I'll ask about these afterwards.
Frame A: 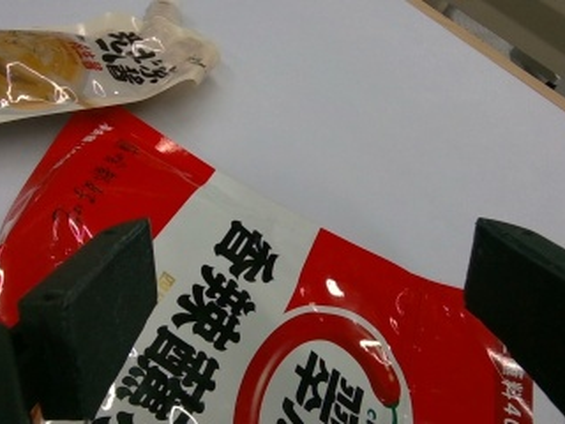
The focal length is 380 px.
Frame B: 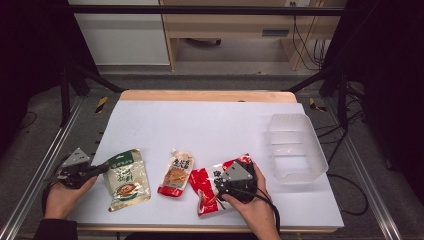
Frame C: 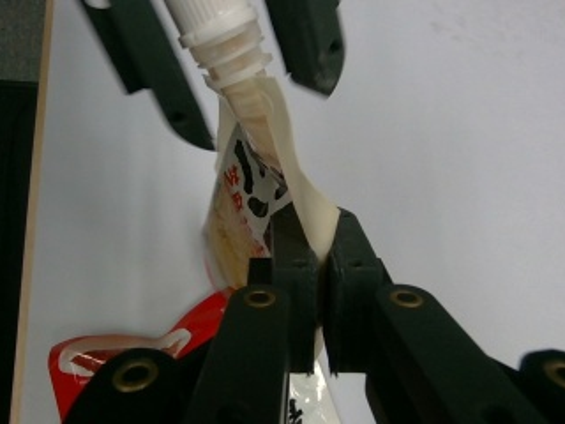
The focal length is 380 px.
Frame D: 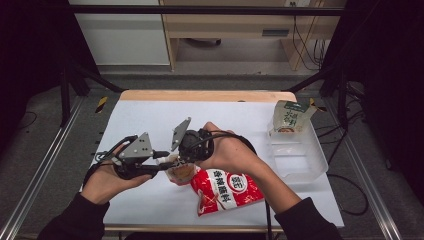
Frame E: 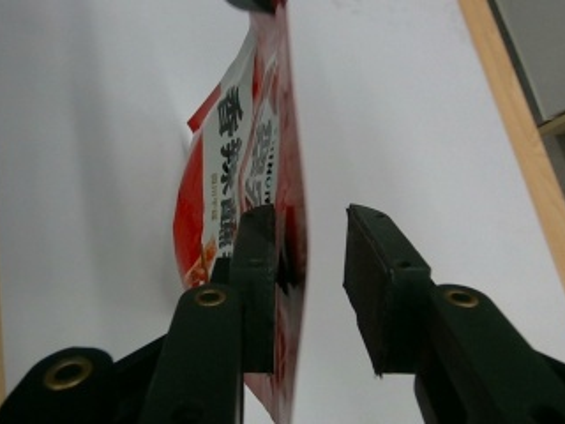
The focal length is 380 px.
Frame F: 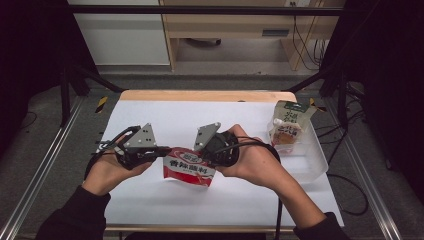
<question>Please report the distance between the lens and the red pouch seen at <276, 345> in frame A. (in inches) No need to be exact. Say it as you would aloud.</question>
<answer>Six inches</answer>
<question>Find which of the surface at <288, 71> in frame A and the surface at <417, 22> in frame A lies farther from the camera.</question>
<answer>The surface at <417, 22> in frame A</answer>
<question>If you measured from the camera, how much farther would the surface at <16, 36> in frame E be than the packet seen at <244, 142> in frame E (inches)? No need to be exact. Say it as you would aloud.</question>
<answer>Five inches</answer>
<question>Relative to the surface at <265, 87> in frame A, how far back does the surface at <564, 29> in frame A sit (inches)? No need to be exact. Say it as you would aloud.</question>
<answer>Thirty-four inches</answer>
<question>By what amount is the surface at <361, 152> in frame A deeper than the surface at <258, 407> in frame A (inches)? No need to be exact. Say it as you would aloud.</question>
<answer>Four inches</answer>
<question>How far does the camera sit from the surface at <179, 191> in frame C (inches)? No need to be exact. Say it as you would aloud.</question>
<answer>Ten inches</answer>
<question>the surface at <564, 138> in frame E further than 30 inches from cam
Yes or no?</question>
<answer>Yes</answer>
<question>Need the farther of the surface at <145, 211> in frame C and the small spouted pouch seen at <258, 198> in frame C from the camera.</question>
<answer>The surface at <145, 211> in frame C</answer>
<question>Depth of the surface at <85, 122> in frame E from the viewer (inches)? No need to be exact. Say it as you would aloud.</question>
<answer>Eleven inches</answer>
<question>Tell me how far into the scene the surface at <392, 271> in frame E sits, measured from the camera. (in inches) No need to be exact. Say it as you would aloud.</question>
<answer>Three inches</answer>
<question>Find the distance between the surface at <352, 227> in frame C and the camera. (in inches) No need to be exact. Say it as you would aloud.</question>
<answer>Four inches</answer>
